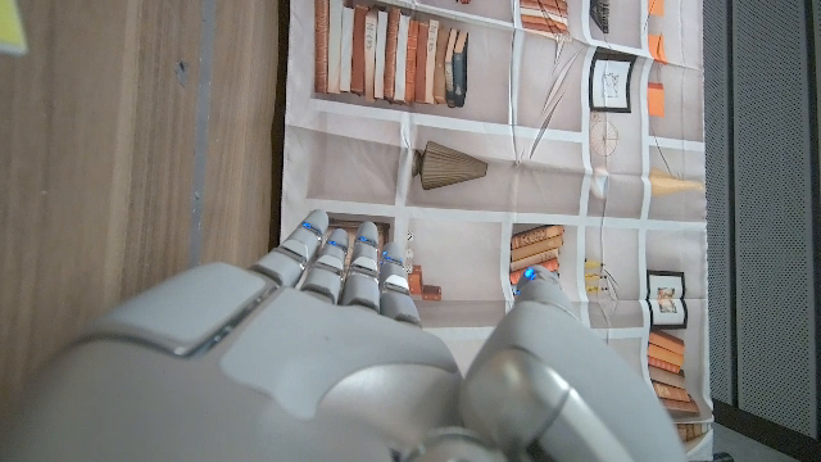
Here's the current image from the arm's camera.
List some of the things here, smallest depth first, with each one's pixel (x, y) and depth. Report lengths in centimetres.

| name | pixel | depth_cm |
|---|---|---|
| bookshelf print fabric backdrop | [585, 118] | 54.9 |
| black perforated metal panel | [716, 27] | 105.9 |

